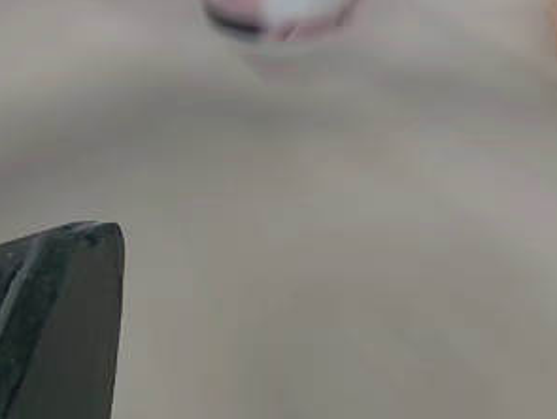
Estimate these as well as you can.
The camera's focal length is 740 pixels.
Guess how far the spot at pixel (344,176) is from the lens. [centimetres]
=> 28.8cm
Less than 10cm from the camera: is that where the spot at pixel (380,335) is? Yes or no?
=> no
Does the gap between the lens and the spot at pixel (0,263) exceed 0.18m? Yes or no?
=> no
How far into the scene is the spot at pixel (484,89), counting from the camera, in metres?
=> 0.340m
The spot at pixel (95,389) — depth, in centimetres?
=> 8.6cm
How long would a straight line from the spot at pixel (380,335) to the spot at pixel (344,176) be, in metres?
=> 0.082m
